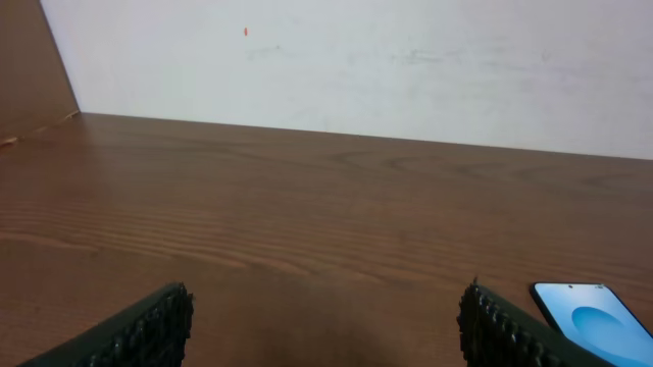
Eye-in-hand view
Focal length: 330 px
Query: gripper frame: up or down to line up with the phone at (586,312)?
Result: down
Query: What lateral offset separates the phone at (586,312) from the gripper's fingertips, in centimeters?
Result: 22.4 to the right
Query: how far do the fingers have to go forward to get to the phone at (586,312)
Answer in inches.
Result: 5.4
